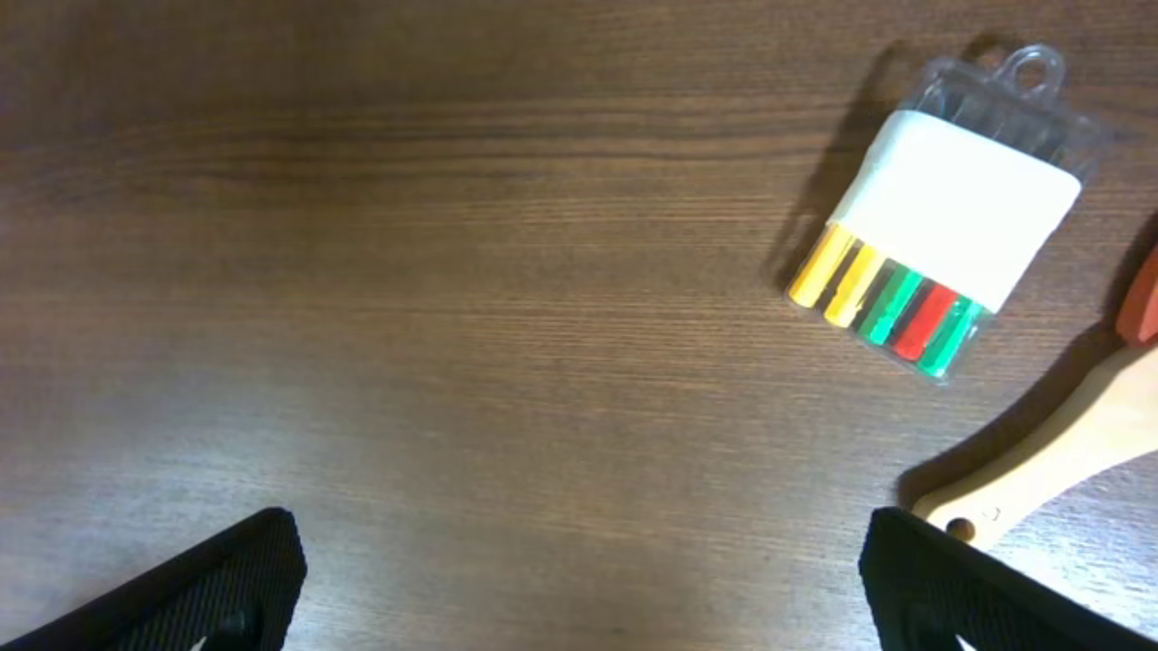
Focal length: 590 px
distance camera to the white label at (954, 201) ... 22.3 cm.
the white label at (954, 201) width ... 7.0 cm.
